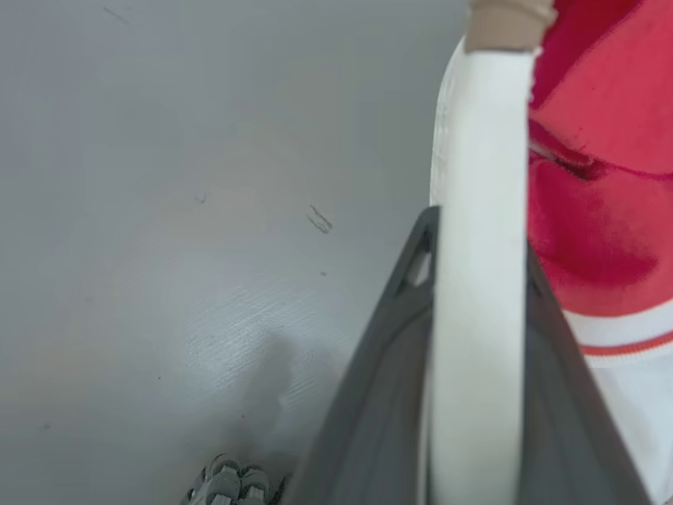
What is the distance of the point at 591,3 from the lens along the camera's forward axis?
3.29 inches

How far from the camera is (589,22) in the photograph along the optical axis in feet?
0.269

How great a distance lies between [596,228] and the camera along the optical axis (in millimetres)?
94

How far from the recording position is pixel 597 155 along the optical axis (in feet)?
0.292

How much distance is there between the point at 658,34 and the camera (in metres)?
0.081

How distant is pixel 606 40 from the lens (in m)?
0.078

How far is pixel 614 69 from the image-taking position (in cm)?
8.1
